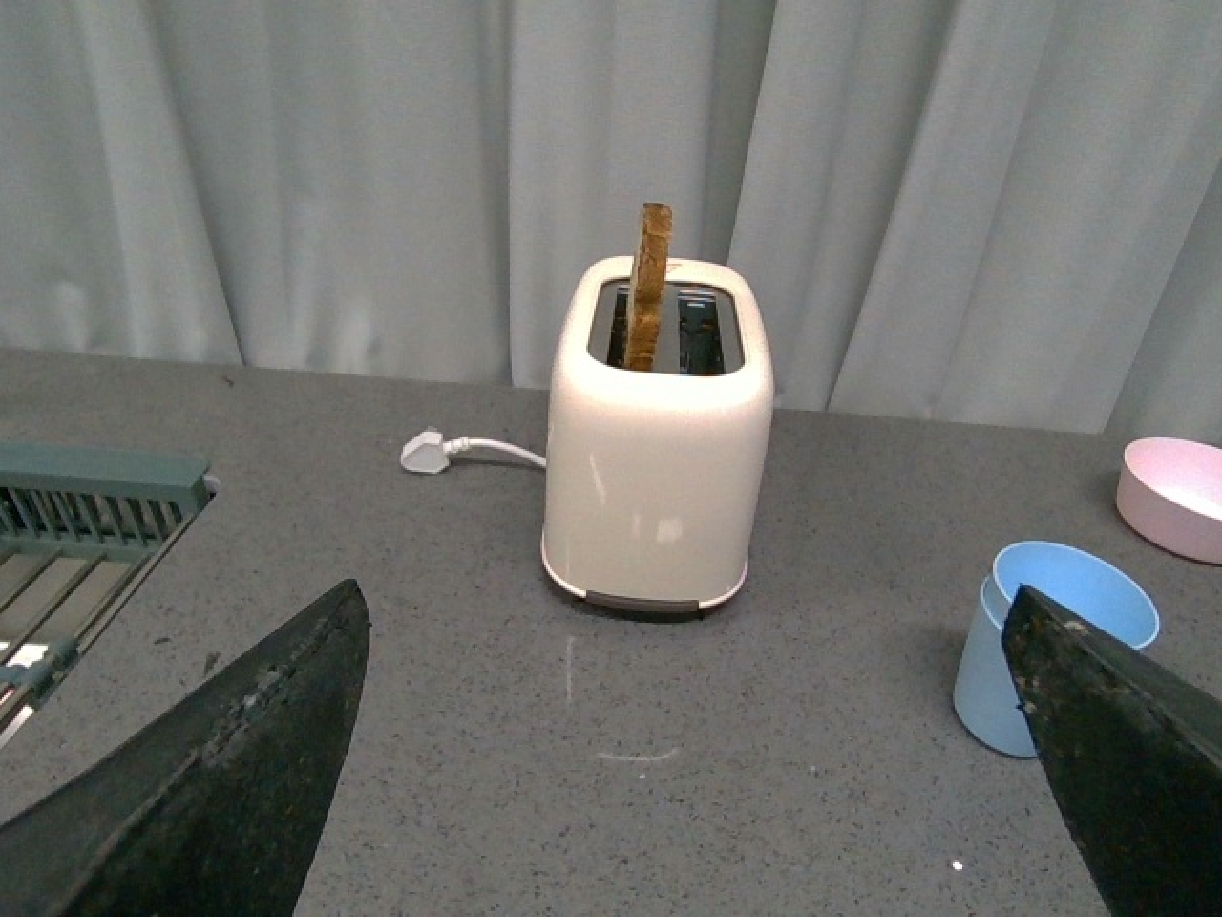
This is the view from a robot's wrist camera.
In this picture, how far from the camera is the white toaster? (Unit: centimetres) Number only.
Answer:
41.4
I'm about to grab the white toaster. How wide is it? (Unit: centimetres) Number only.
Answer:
12.3
